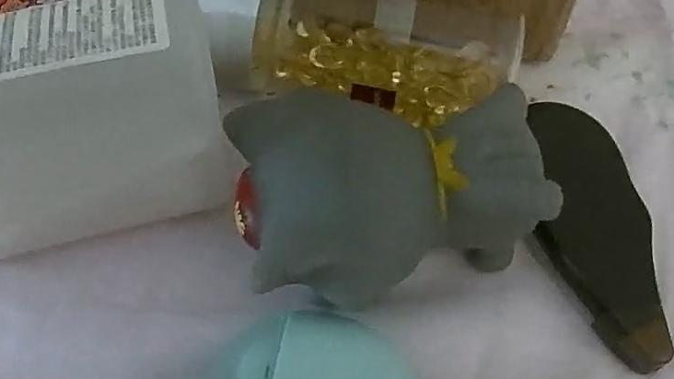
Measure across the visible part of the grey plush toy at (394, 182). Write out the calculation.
Physical span ≈ 7.3 cm
Opposite edges: (239, 221), (538, 146)
Span in the image = √((538 - 239)² + (221 - 146)²) = 308 px
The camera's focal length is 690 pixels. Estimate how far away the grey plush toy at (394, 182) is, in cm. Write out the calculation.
Distance from the camera = focal length × physical span / span in the image = 690 × 7.3 / 308 = 16.4 cm
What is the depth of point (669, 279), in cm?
18.3
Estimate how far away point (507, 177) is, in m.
0.153
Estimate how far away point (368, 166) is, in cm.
15.4
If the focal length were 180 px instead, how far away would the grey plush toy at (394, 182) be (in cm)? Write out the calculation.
Distance from the camera = focal length × physical span / span in the image = 180 × 7.3 / 308 = 4.3 cm
